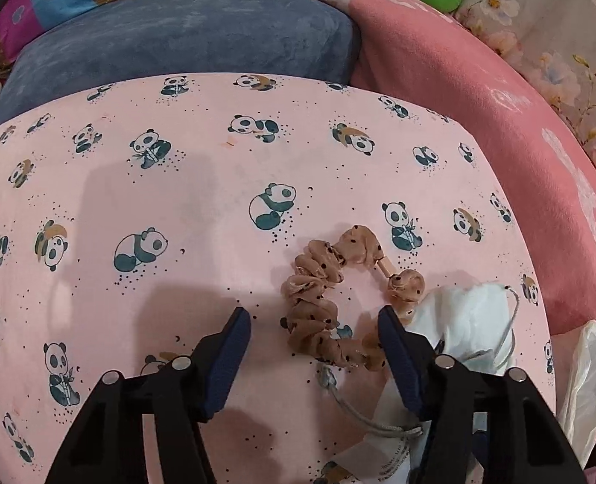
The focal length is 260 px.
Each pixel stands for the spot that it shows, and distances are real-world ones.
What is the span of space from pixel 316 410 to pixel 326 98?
227mm

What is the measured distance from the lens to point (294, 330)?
0.113m

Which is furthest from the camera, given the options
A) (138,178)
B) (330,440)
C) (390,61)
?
(390,61)

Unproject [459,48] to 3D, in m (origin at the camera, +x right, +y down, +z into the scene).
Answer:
(0.282, -0.353, 0.310)

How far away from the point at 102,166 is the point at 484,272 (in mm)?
284

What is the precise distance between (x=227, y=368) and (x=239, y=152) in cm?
12.5

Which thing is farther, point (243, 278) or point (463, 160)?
point (463, 160)

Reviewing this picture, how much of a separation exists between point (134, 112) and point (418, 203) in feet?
0.745

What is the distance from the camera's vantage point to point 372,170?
175 millimetres

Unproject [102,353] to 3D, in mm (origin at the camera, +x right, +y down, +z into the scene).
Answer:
(-98, 54, 94)

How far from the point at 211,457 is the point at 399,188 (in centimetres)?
19.9

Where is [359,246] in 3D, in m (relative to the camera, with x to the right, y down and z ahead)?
(0.031, 0.002, 0.132)

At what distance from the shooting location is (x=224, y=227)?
0.441ft

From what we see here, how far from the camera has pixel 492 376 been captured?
0.064 metres

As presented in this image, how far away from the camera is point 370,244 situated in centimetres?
13.5

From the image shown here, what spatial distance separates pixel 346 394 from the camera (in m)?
0.112

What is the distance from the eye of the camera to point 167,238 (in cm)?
12.5

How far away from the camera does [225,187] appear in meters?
0.144

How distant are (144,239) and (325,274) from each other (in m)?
0.097

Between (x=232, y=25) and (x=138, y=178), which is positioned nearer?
(x=138, y=178)

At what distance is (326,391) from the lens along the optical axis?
11.1 cm

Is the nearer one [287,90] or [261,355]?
[261,355]

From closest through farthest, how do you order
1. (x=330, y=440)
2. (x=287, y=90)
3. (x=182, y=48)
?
(x=330, y=440) → (x=287, y=90) → (x=182, y=48)
